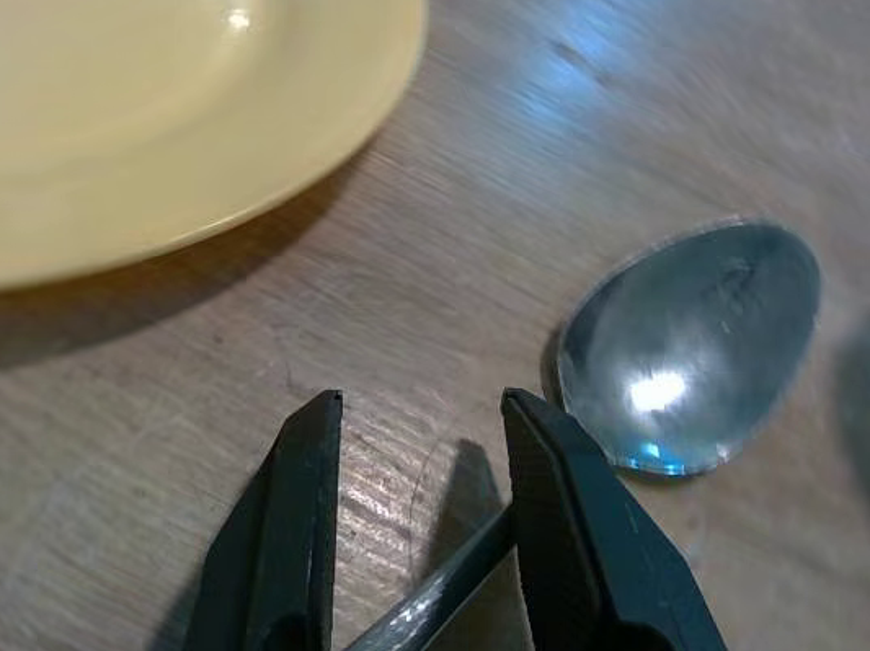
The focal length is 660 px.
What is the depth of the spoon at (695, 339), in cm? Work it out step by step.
Actual span: about 3.6 cm
Edges: (623, 266), (767, 413)
Apparent span = sqrt((767 - 623)^2 + (413 - 266)^2) = 206 px
Depth = focal length * actual span / apparent span = 660 * 3.6 / 206 = 11.5 cm
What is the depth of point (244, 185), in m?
0.10
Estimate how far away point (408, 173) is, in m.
0.14
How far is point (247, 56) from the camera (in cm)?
13.5
